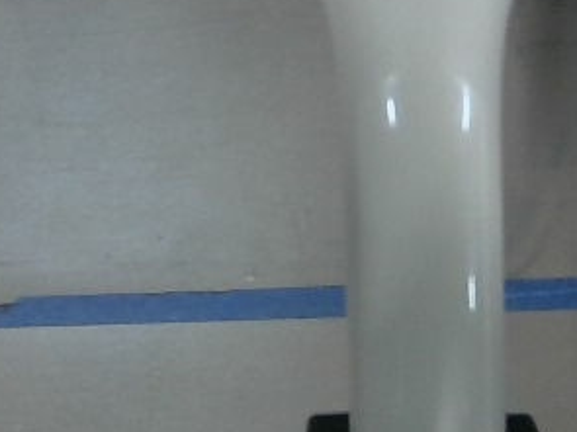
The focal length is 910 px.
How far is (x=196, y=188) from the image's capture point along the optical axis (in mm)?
235

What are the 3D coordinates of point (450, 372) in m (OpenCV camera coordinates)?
(0.022, 0.021, 0.122)

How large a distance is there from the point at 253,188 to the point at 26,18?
0.068 metres

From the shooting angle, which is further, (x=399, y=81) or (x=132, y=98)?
(x=132, y=98)

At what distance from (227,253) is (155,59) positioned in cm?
5.5

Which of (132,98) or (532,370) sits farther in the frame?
(532,370)

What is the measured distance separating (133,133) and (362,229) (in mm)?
118

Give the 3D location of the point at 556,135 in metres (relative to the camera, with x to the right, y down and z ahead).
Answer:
(0.065, -0.019, 0.217)

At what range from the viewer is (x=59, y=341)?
0.862 feet

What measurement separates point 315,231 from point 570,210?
65mm

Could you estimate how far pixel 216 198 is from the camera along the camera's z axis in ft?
0.773

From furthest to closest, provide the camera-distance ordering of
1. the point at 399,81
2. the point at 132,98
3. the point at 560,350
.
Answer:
the point at 560,350 > the point at 132,98 > the point at 399,81

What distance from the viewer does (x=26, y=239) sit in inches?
9.76

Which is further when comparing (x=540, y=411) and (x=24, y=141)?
(x=540, y=411)

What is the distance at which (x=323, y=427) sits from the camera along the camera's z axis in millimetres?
157

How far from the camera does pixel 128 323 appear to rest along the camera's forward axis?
0.257m

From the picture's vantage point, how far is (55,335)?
0.262 meters

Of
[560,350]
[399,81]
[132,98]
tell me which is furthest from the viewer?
[560,350]

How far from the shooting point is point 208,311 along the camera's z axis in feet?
0.827

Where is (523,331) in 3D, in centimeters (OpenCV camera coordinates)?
(6.3, 3.1, 24.4)

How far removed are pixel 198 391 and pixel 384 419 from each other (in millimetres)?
146

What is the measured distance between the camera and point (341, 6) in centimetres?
12.0

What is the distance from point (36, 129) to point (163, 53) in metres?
0.040
